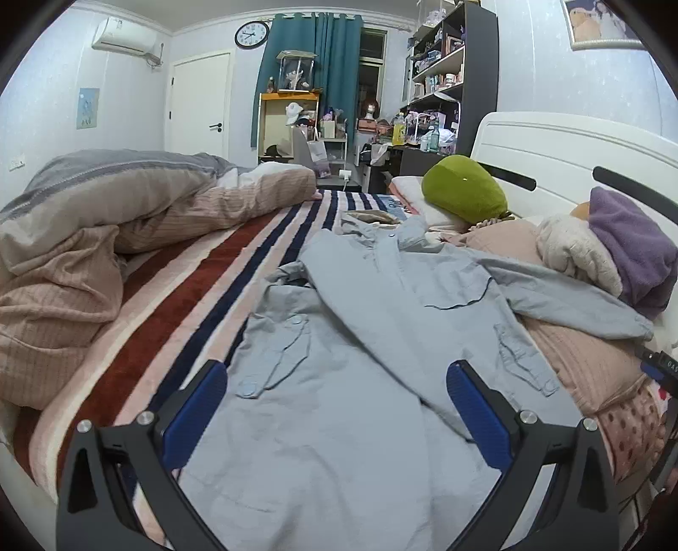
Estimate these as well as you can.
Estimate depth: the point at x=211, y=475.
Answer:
16.8 cm
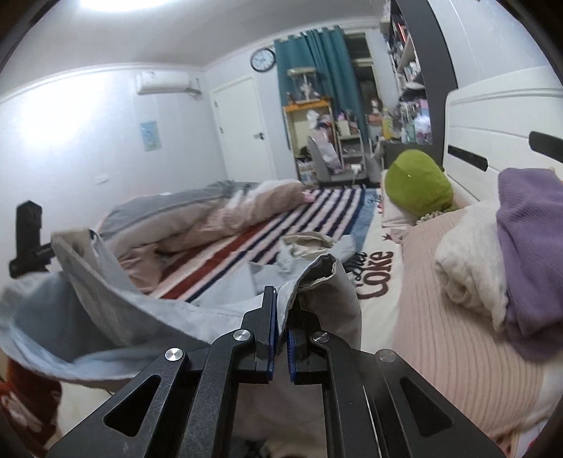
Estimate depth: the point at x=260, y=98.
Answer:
291.4 cm
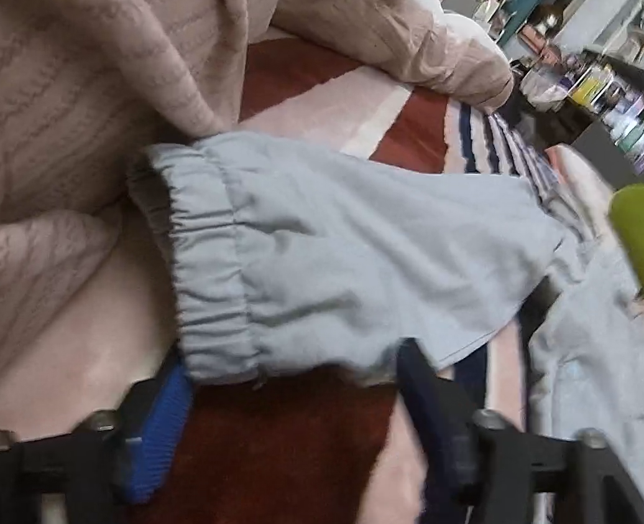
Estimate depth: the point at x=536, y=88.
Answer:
165.4 cm
